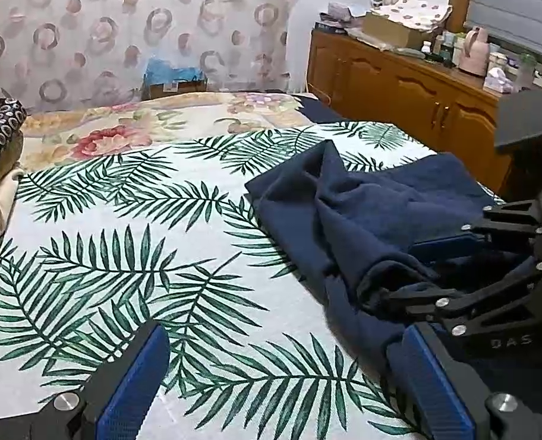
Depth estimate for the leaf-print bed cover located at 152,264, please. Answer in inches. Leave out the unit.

10.3

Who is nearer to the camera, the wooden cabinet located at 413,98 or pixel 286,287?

pixel 286,287

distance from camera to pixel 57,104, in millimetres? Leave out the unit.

1693

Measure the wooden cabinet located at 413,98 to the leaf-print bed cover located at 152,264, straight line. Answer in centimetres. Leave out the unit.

156.7

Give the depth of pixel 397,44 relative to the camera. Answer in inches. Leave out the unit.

62.4

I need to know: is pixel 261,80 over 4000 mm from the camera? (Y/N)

N.

